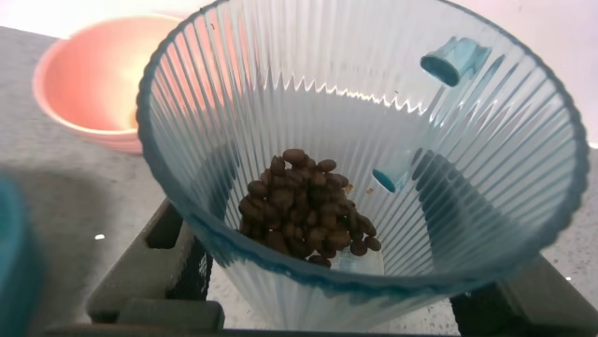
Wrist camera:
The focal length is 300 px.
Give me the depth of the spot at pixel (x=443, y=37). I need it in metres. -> 0.111 metres
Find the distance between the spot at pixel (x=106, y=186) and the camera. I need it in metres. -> 0.282 metres
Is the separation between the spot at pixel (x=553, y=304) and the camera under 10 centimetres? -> Yes
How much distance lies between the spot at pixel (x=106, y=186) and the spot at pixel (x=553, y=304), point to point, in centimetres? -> 32.0 centimetres
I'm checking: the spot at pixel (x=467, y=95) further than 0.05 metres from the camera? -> Yes
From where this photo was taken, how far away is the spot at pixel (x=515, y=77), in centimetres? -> 9.7 centimetres
